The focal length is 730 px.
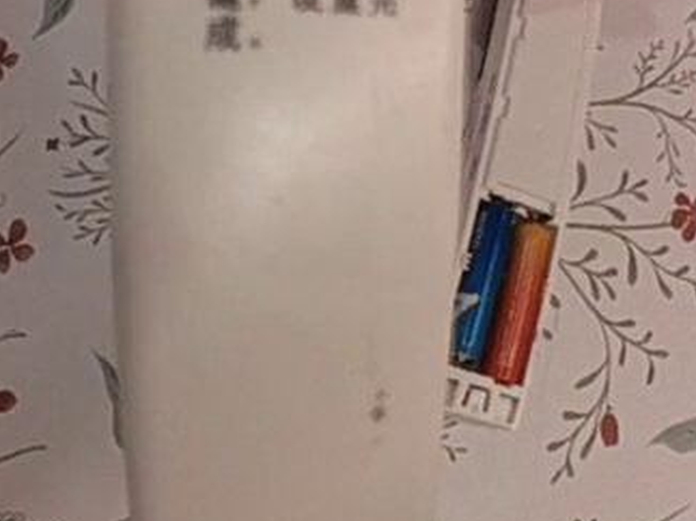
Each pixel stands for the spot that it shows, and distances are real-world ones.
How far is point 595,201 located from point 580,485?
0.089m

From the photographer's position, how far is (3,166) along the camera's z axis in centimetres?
18.5

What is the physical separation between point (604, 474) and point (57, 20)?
0.214 m

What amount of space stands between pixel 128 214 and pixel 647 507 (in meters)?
0.216

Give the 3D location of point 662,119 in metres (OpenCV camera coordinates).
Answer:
(0.110, -0.048, 0.237)

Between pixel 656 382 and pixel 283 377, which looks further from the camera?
pixel 656 382

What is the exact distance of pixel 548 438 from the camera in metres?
0.211

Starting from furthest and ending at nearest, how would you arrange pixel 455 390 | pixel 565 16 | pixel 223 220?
pixel 565 16 > pixel 455 390 > pixel 223 220

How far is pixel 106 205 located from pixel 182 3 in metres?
0.151

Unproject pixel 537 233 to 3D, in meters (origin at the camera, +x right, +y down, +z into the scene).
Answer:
(0.051, -0.007, 0.194)

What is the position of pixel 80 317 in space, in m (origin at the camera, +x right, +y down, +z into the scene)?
(-0.070, 0.015, 0.185)

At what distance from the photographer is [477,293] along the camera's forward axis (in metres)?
0.188

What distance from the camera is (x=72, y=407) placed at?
0.181 metres

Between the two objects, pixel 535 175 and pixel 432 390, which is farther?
pixel 535 175

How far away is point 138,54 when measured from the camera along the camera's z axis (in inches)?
1.94

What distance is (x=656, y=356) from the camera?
22.4 cm

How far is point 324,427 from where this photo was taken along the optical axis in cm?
6.1

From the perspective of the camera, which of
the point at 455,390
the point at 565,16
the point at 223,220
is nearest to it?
the point at 223,220

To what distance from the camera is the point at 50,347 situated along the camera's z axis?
182 mm

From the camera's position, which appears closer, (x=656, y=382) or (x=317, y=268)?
(x=317, y=268)

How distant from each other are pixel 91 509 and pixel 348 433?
0.472ft

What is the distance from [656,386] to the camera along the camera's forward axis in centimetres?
22.2
